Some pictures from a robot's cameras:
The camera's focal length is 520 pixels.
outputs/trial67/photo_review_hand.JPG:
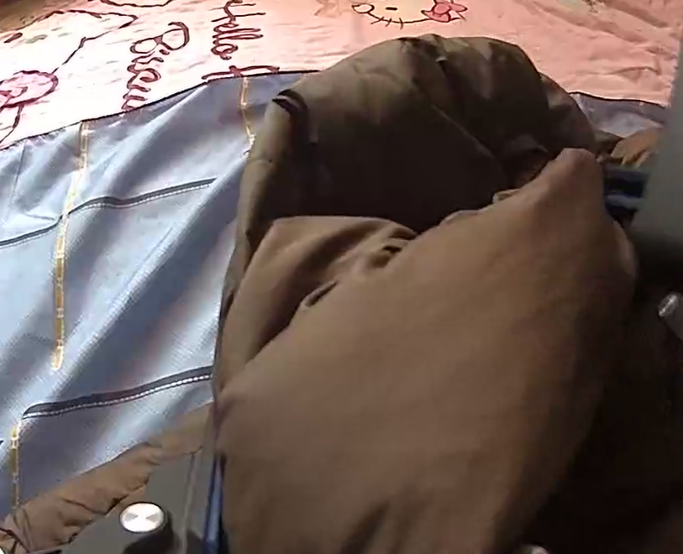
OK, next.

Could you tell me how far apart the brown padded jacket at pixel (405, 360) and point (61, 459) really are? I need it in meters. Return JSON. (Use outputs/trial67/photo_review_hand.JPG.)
{"value_m": 0.243}
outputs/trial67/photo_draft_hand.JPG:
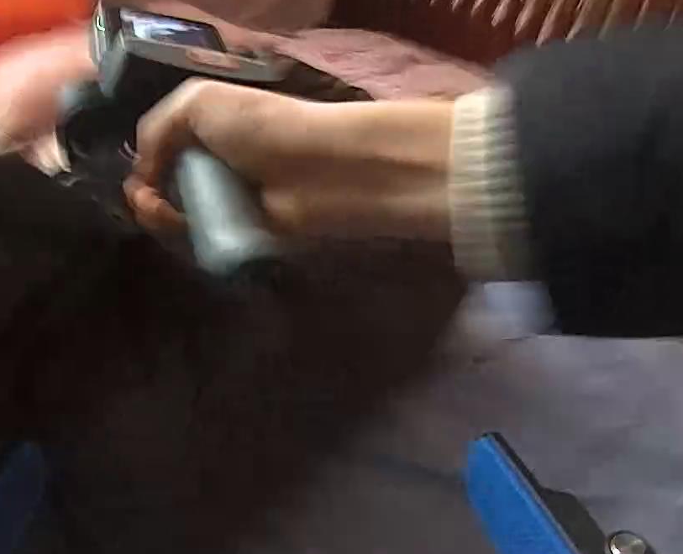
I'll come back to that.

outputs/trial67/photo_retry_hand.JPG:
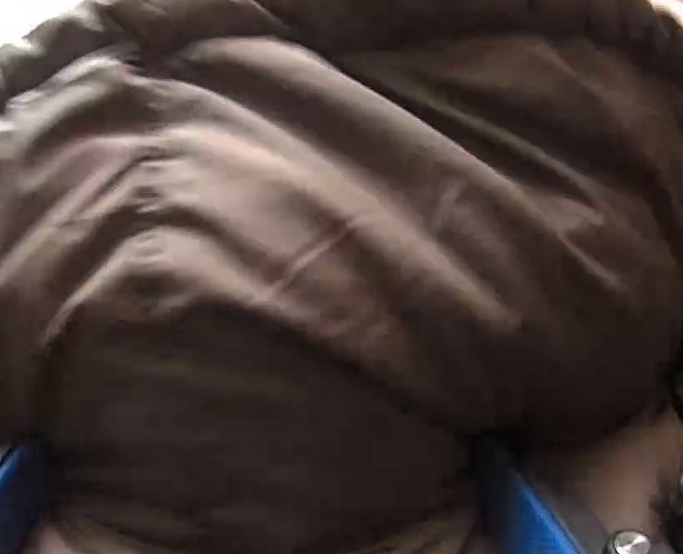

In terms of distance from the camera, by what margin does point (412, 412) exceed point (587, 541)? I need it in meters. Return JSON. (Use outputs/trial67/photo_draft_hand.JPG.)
{"value_m": 0.317}
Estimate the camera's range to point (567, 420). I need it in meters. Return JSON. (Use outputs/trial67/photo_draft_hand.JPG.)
{"value_m": 0.421}
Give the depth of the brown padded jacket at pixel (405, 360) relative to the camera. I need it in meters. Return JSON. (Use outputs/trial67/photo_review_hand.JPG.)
{"value_m": 0.086}
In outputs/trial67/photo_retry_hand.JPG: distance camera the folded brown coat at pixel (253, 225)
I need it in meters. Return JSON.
{"value_m": 0.085}
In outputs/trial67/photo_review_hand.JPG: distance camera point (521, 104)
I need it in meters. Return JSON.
{"value_m": 0.216}
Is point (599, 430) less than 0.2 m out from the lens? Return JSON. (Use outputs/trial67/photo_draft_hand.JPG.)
{"value": false}
